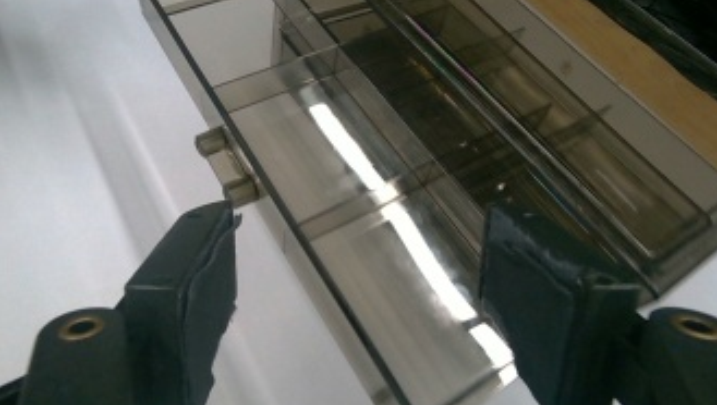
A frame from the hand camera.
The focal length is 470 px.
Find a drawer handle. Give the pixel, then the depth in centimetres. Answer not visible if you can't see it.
(227, 166), 17.2 cm
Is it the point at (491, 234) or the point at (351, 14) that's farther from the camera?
the point at (351, 14)
